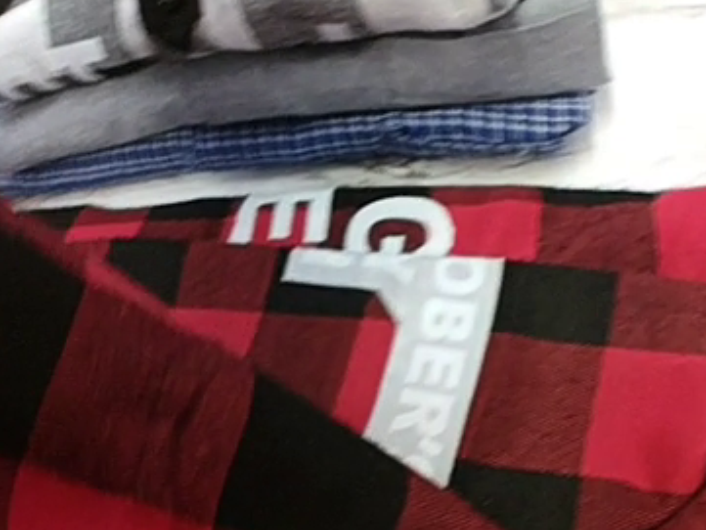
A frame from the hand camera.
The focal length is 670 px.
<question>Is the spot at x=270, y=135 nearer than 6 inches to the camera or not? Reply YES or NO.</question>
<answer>NO.</answer>
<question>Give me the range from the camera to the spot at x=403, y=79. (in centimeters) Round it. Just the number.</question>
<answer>22</answer>
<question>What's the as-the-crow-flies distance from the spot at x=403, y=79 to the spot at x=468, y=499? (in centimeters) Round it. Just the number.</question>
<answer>13</answer>
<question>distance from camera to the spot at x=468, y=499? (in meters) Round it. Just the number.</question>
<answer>0.16</answer>
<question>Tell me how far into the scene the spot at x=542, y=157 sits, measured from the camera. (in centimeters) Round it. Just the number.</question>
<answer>23</answer>
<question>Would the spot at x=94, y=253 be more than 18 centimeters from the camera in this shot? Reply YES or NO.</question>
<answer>YES.</answer>
